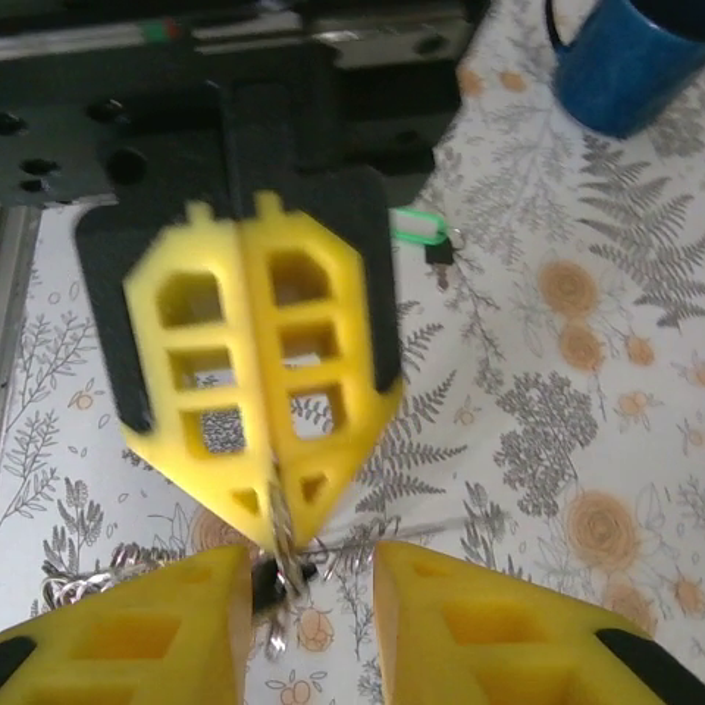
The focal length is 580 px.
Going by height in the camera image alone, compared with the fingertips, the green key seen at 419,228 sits higher.
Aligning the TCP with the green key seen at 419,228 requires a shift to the right.
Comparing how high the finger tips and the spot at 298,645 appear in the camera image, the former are higher.
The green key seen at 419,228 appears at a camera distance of 35.6 cm.
